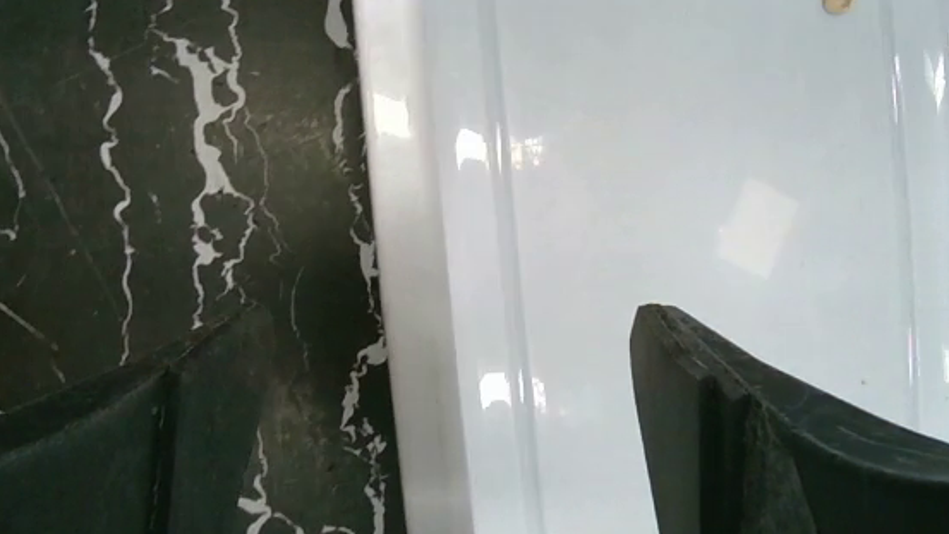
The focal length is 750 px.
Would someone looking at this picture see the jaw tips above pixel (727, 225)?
No.
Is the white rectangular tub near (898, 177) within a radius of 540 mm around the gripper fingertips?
Yes.
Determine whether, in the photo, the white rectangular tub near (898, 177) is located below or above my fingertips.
Above.
